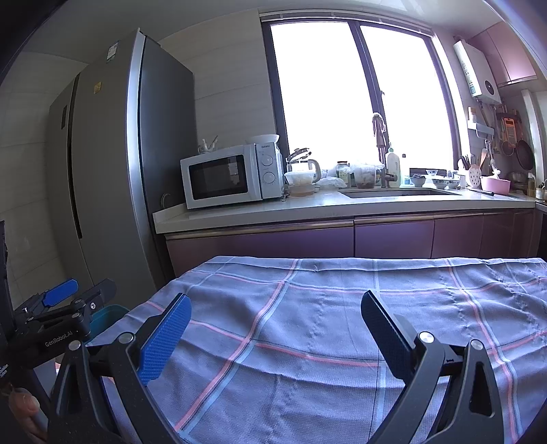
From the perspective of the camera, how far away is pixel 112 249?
69.6 centimetres

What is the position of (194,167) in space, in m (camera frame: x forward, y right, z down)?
(0.861, -0.369, -0.315)

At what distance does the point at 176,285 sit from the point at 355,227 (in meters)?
0.547

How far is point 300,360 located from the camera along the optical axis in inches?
8.04

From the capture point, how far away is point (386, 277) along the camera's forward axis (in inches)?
13.33

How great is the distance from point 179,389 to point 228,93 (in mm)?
1380

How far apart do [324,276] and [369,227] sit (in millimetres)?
357

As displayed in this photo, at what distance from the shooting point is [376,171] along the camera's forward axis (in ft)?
3.382

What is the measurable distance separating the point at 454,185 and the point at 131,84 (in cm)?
171.5

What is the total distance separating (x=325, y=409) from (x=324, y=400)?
1.1cm

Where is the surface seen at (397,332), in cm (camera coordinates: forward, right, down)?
(7.2, 5.1, 4.0)

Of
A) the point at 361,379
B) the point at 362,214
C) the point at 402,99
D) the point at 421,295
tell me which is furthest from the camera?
the point at 402,99

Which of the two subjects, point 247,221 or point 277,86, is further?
point 277,86

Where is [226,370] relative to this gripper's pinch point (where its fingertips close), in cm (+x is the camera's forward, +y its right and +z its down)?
(6.8, -5.6, 11.1)

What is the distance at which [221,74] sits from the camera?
1007mm

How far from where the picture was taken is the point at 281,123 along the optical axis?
114.3 cm

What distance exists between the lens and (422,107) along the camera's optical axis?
1.017 m

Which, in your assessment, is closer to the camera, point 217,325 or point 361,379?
point 361,379

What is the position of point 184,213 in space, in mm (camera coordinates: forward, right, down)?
(889, -413, -107)

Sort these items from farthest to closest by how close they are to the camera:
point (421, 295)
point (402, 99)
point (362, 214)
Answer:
point (402, 99) → point (362, 214) → point (421, 295)

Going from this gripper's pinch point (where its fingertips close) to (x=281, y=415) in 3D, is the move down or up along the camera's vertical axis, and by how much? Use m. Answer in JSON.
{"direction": "down", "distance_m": 0.124}

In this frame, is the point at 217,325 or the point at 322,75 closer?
the point at 217,325

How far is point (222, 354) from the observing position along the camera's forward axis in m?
0.221

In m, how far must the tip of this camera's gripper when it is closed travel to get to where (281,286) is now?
0.238

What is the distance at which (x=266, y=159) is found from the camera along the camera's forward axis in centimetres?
82.0

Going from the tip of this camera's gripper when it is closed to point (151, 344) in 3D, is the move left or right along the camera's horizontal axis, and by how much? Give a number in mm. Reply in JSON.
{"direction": "left", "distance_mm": 52}

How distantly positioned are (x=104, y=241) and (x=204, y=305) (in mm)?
736
